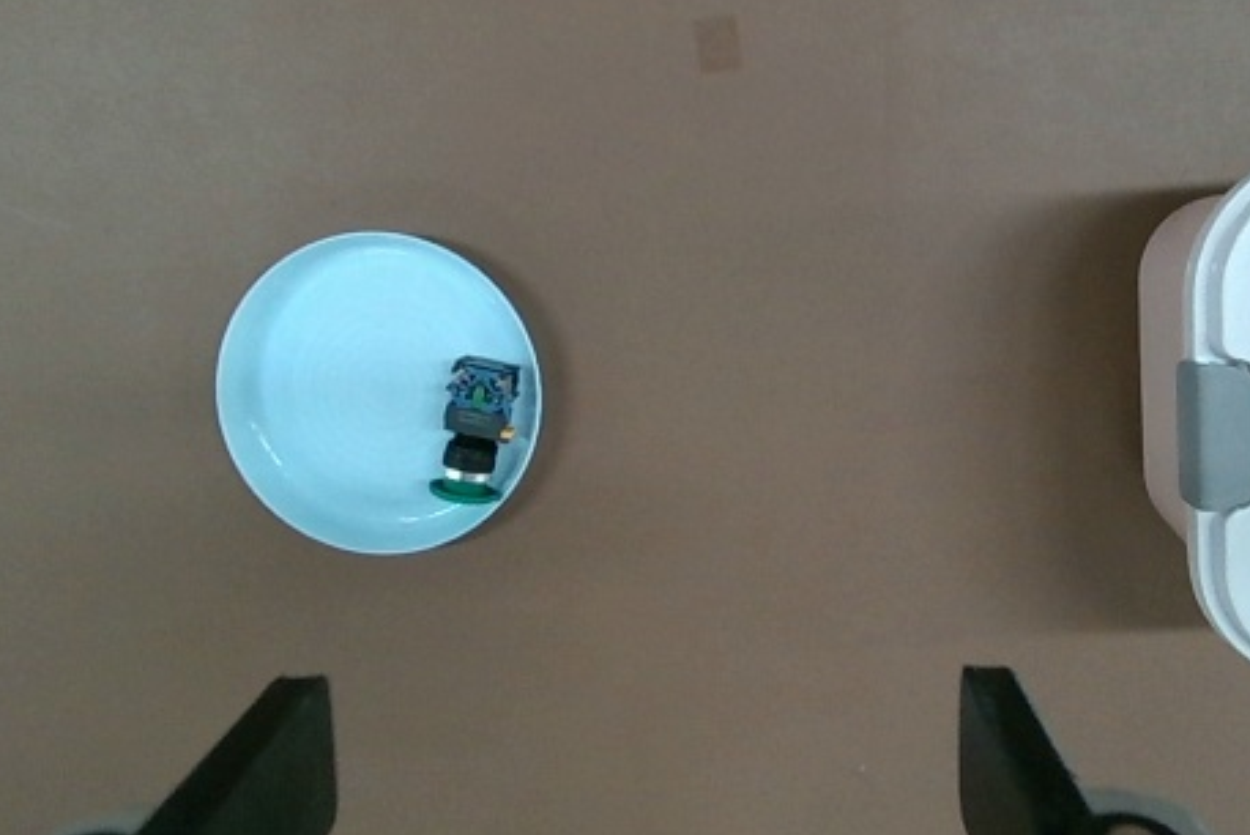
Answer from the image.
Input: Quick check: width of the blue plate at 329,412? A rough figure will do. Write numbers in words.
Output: one hundred eighty-four millimetres
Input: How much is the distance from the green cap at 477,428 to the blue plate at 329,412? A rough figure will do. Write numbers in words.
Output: ninety-eight millimetres
